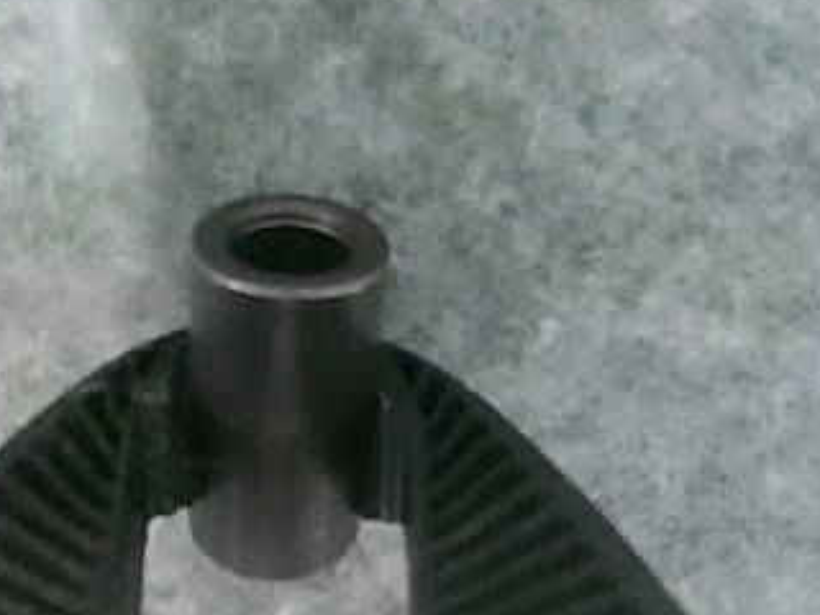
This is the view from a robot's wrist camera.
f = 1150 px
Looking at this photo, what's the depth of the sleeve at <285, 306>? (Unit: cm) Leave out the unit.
10.3

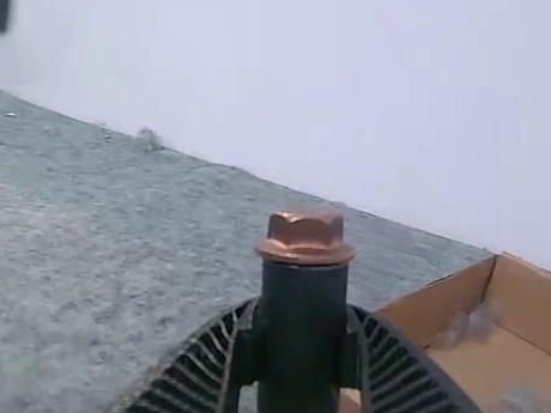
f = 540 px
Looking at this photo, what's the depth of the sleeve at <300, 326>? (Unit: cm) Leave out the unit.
11.6

